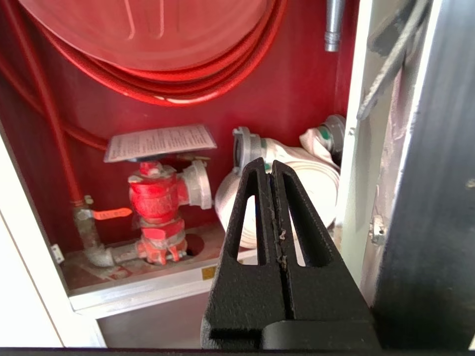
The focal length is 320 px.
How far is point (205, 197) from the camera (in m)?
0.674
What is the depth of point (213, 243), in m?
0.776
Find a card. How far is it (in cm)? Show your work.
Position in the image: (160, 142)
Endpoints: (107, 149), (210, 135)
Size in the image = √((210 - 107)² + (149 - 135)²) = 104 px
Real size ≈ 20.0 cm
Depth = focal length × real size / size in the image = 320 × 20.0 / 104 = 61.5 cm
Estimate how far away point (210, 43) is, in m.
0.502
